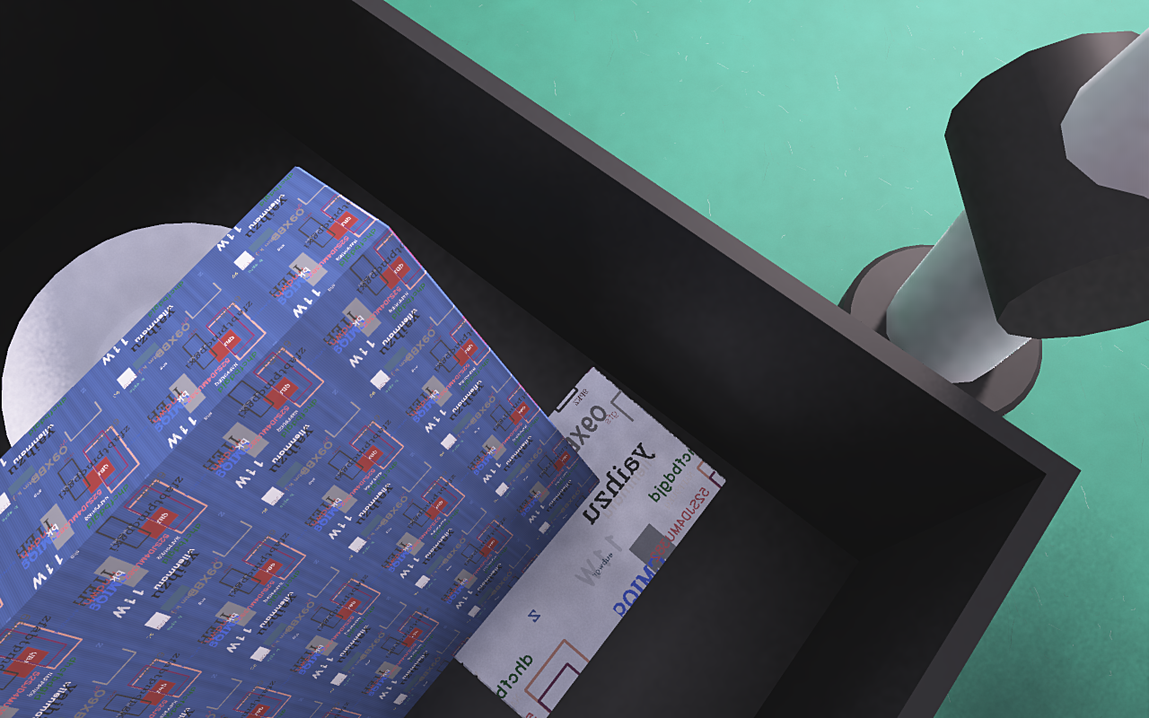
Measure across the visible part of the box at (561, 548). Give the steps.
Real size ~ 16.5 cm
Edges: (469, 670), (657, 422)
Size in the image = sqrt((657 - 469)**2 + (670 - 422)**2) = 311 px
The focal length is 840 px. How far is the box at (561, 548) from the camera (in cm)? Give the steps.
Distance from the camera = focal length * real size / size in the image = 840 * 16.5 / 311 = 44.6 cm
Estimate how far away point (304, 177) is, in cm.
27.9
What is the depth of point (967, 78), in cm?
65.3
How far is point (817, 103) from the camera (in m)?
0.643
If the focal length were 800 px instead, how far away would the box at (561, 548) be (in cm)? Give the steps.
Distance from the camera = focal length * real size / size in the image = 800 * 16.5 / 311 = 42.4 cm
